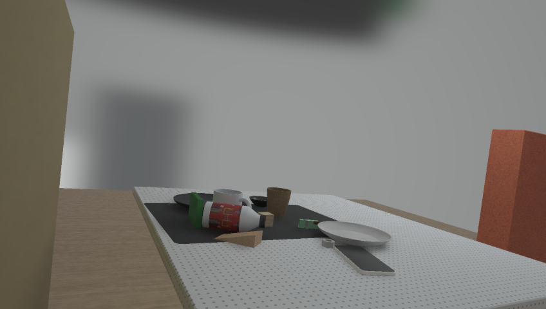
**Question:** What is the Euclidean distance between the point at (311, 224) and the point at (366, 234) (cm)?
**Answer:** 15.0 centimetres.

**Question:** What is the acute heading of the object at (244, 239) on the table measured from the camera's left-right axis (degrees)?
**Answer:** 18°.

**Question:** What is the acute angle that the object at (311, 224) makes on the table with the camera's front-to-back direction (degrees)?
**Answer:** 81°.

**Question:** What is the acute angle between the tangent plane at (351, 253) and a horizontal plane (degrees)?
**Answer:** 0°.

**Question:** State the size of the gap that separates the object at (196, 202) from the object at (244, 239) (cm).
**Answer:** 6.1 centimetres.

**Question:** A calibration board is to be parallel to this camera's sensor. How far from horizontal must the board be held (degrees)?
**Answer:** 88°.

